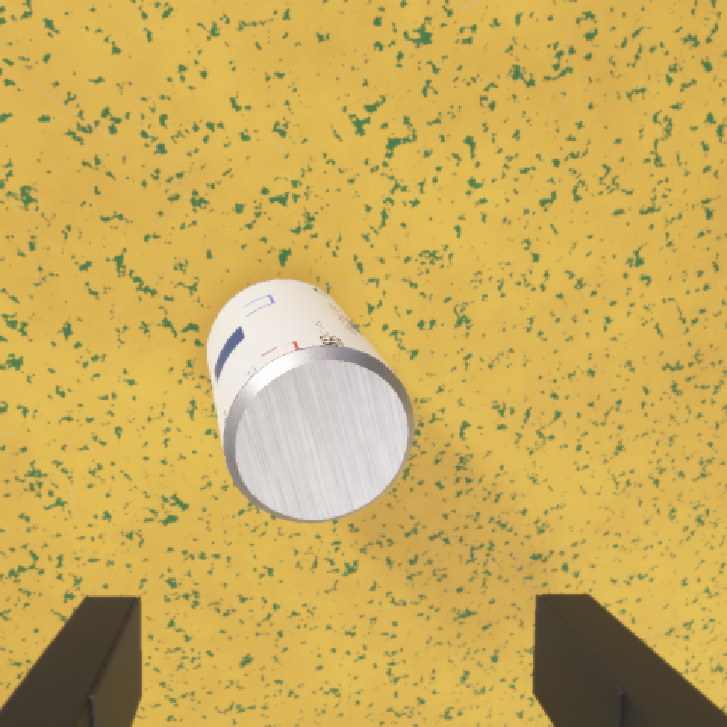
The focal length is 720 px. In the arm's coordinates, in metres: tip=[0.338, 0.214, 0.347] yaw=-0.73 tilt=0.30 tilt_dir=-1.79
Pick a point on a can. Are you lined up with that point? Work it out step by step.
Can: pixel (305, 405)
Spot straight below the gripper: (222, 280)
Offset right in the picture ≈ 0.021 m
Offset up in the picture ≈ -0.020 m
Picture right, in the arm's axes = (cos(yaw), sin(yaw)) = (cos(-0.73), sin(-0.73)) = (0.745, -0.667)
Picture up, in the arm's axes = (-sin(yaw), cos(yaw)) = (0.667, 0.745)
Move = offset right × picture right + offset up × picture up = 0.021 × (0.745, -0.667) + (-0.020) × (0.667, 0.745) = (0.002, -0.029) m
Goal = tip + move = (0.338, 0.214) + (0.002, -0.029) = (0.340, 0.185) m
Length of the move = √(0.002² + (-0.029)²) = 0.029 m
Lined up (within 0.02 m)? 0.029 ≥ 0.02, so no
